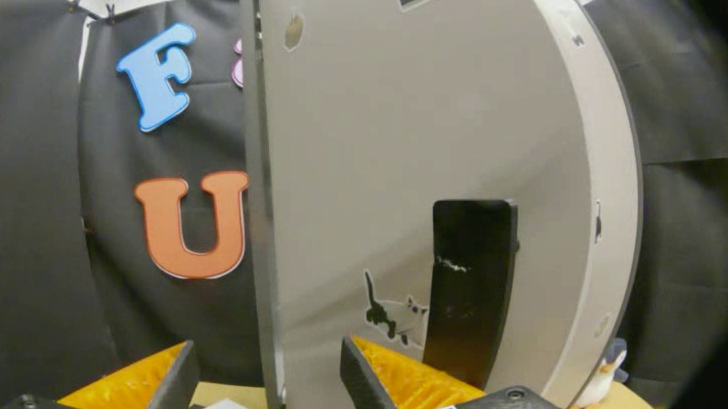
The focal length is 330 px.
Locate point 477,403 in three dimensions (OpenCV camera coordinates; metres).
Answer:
(0.041, 0.067, 0.077)

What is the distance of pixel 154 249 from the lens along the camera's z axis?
2.255 feet

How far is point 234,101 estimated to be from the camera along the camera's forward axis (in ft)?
2.32

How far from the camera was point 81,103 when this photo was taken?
22.70 inches

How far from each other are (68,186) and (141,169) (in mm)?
208

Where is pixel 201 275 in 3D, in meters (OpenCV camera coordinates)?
(-0.403, 0.211, 0.716)

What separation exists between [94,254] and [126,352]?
355 millimetres

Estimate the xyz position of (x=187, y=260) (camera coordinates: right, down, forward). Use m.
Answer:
(-0.440, 0.167, 0.709)

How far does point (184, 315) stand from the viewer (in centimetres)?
70.8

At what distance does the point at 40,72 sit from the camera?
0.40 m

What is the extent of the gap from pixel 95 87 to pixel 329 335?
3.025ft

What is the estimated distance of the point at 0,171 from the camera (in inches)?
12.61

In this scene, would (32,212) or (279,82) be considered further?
(32,212)

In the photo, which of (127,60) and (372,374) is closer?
(372,374)

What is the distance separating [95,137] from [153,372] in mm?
858

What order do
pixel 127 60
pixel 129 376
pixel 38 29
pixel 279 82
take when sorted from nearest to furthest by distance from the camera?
pixel 129 376 < pixel 279 82 < pixel 38 29 < pixel 127 60

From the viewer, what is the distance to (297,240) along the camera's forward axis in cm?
25.7

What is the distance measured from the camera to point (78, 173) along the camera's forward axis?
591mm

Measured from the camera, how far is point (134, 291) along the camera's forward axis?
0.67m

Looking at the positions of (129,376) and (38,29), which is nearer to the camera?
(129,376)

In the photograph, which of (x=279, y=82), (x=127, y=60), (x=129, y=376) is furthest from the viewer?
(x=127, y=60)

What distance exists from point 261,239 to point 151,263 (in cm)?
62.9

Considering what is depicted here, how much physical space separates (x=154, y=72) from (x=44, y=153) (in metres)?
0.38
